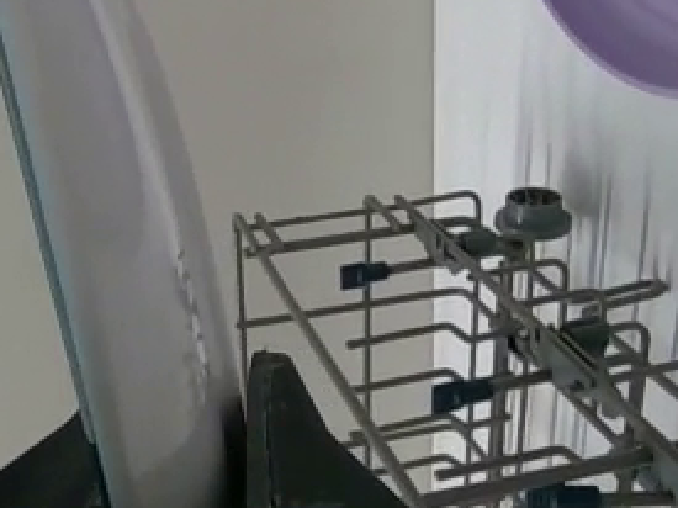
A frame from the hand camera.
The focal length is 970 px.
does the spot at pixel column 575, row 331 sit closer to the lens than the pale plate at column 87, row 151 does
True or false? False
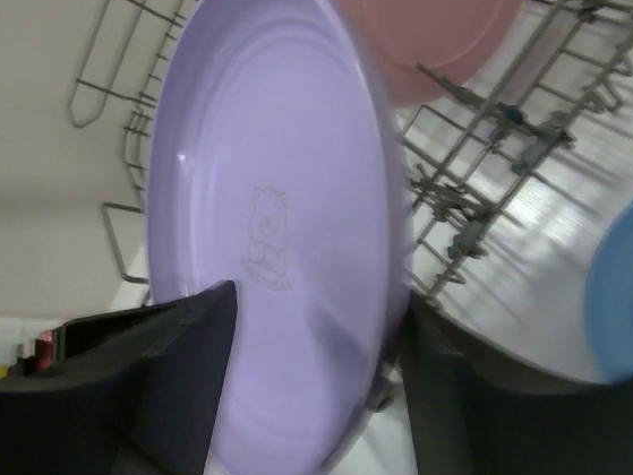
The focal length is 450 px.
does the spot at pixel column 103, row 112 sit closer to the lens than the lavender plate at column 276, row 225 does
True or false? False
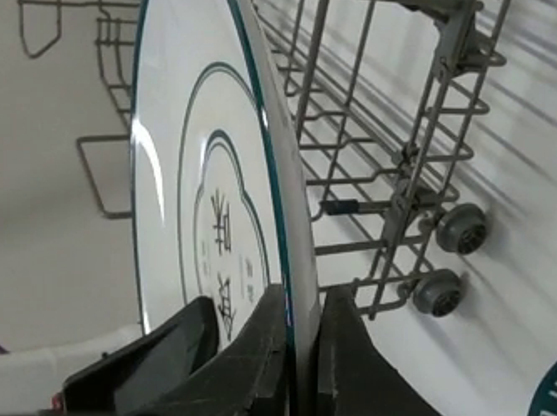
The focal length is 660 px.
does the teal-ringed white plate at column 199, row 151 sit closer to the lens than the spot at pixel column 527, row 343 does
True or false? True
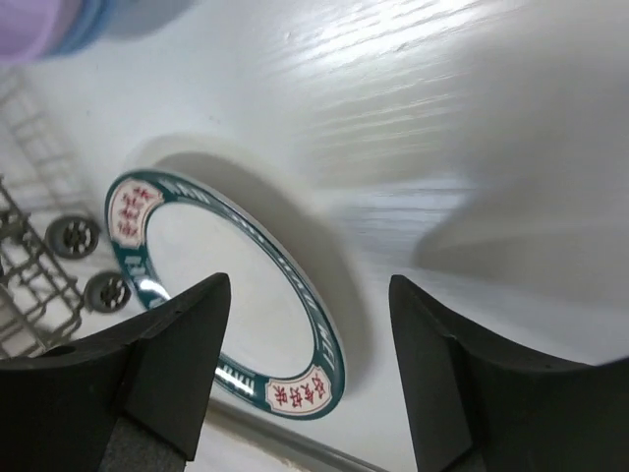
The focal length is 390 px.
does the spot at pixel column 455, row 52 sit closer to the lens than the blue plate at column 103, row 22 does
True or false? True
